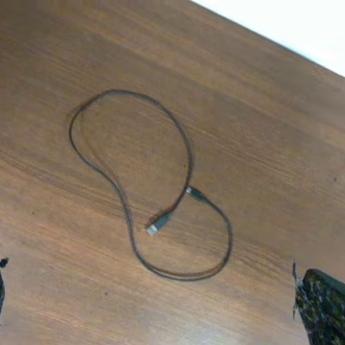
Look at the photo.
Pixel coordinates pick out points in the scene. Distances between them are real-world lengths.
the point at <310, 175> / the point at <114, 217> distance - 36 centimeters
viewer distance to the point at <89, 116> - 51 centimeters
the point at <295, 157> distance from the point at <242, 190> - 12 centimeters
